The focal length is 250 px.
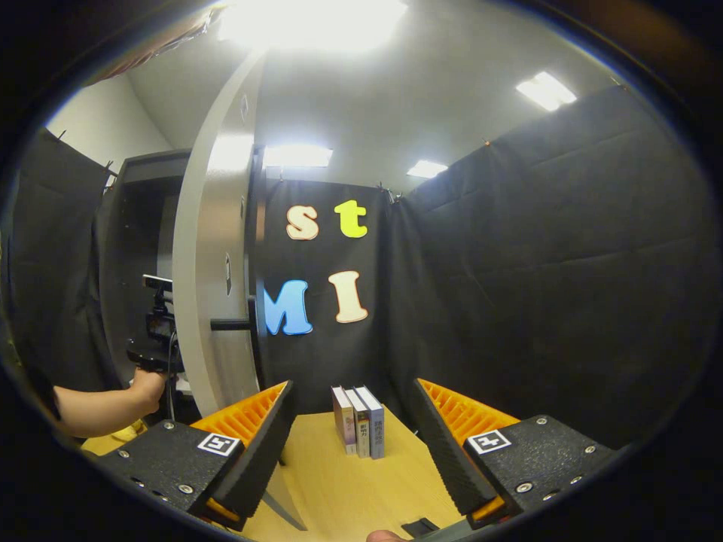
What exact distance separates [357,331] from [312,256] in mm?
508

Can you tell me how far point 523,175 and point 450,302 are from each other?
0.693 metres

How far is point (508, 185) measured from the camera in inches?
30.19

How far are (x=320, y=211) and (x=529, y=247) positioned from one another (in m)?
1.163

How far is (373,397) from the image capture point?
552 millimetres

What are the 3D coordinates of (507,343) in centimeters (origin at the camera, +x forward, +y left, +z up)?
(69.5, -52.1, -28.6)

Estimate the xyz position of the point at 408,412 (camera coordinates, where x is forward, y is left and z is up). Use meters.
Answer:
(0.944, -0.233, -0.769)

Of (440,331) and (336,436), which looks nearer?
(336,436)

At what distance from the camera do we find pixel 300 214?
53.83 inches

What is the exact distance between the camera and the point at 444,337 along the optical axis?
964 mm

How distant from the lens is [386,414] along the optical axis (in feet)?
2.545

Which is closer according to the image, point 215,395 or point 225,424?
point 225,424

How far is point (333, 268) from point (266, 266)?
1.153ft

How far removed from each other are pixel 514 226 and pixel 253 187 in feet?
2.783

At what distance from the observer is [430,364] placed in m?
0.978

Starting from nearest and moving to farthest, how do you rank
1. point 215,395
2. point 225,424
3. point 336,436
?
point 225,424, point 215,395, point 336,436

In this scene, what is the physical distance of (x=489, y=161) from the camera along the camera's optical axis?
86.5 centimetres

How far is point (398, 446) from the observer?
554 mm

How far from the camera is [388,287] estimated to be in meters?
1.297

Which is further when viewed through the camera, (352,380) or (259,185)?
(352,380)

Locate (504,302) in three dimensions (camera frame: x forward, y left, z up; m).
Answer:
(0.743, -0.517, -0.123)

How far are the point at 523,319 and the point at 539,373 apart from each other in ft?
0.733

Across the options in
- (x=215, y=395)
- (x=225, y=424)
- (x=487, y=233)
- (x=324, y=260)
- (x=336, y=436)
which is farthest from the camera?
(x=324, y=260)
